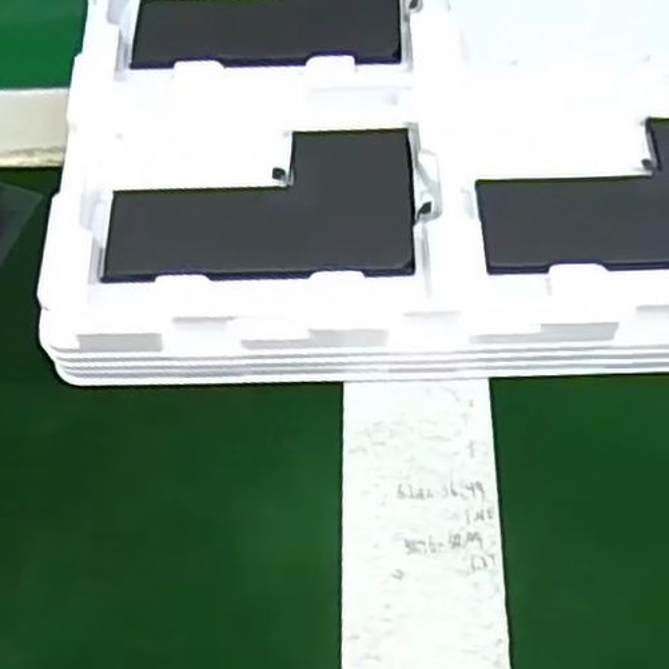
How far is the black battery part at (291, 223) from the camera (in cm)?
32.0
